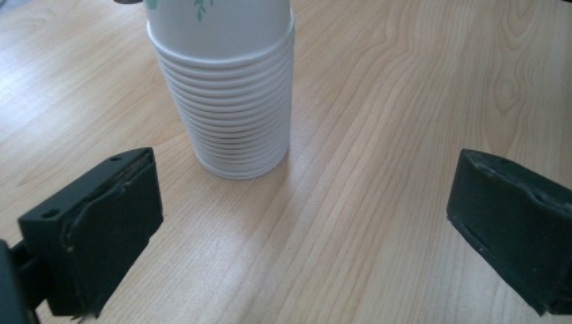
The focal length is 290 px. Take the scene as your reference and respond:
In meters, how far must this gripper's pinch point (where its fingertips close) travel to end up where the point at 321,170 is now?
0.10

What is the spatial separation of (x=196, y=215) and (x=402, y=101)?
0.627 ft

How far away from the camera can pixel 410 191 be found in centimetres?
20.4

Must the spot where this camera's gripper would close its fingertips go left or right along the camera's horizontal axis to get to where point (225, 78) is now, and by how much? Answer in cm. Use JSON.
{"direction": "left", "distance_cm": 3.7}

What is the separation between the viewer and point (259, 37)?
0.410 ft

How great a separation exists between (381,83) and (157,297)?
0.786 feet

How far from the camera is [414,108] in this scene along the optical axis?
24.8 centimetres

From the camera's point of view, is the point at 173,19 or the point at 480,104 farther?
the point at 480,104

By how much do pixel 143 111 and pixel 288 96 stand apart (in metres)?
0.14

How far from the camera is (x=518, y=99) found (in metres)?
0.26

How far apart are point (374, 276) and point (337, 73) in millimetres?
179

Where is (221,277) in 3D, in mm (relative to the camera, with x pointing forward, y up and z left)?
(170, -67, 37)

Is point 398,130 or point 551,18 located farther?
point 551,18

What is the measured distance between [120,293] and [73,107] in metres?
0.17

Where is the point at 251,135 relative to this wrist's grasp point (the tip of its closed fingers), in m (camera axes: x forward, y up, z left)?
(0.058, 0.017, 0.030)

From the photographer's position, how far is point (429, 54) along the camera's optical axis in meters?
0.29

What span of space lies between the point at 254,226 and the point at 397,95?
0.17 m

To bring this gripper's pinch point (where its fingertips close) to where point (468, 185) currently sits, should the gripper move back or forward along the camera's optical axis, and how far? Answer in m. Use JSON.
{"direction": "back", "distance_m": 0.043}

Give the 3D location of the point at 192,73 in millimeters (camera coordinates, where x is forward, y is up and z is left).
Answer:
(132, 40, 42)

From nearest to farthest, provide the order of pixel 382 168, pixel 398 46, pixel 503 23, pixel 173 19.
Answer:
pixel 173 19
pixel 382 168
pixel 398 46
pixel 503 23

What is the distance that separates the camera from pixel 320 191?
0.20 m

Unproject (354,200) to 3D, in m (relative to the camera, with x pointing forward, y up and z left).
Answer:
(0.199, -0.026, -0.046)

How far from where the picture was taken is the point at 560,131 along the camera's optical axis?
0.24 metres

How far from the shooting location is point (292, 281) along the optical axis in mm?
169

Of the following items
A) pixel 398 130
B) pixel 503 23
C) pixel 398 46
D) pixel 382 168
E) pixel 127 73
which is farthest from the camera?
pixel 503 23

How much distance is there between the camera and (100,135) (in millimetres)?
226

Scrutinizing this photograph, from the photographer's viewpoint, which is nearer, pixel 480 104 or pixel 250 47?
pixel 250 47
